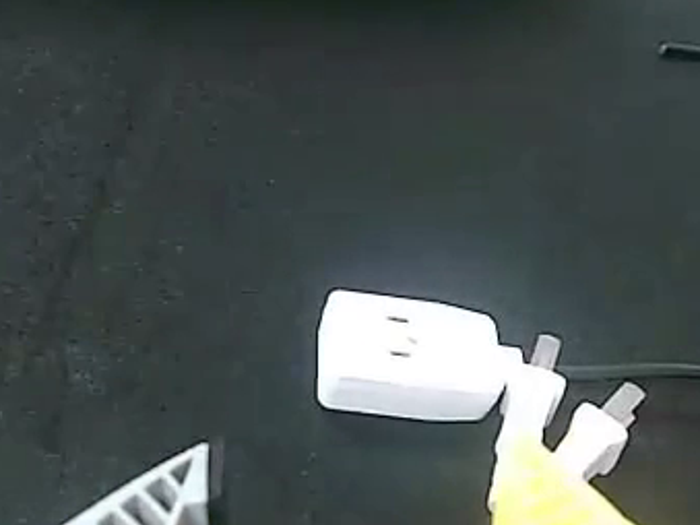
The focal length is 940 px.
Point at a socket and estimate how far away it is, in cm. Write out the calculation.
Location: (407, 360)
Opposite edges: (318, 348), (511, 371)
Apparent size = √((511 - 318)² + (371 - 348)²) = 194 px
True size ≈ 5.3 cm
Depth = focal length · true size / apparent size = 940 · 5.3 / 194 = 25.7 cm
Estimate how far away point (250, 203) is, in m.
0.30
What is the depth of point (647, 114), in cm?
35.8
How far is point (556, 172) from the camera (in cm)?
33.2
